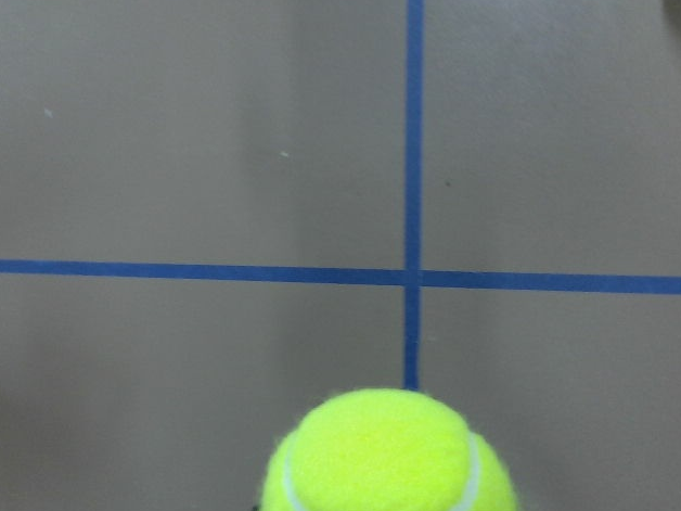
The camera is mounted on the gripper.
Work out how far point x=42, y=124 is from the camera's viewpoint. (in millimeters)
around 335 millimeters
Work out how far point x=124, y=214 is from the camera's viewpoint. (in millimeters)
around 327 millimeters
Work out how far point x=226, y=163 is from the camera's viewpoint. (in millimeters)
around 310 millimeters
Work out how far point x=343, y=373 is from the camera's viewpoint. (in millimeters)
around 303 millimeters
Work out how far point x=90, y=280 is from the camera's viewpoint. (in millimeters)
around 334 millimeters
